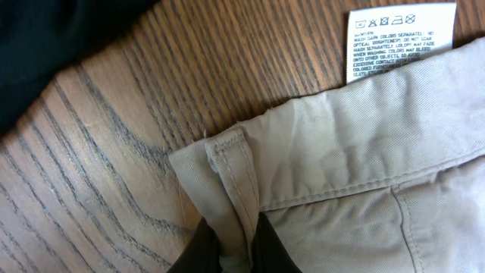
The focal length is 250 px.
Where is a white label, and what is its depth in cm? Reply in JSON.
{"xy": [402, 33], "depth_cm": 9.1}
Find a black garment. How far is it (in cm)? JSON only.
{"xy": [53, 29], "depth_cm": 7.4}
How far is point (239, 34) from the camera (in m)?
0.089
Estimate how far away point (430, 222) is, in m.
0.108
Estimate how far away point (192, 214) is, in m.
0.098
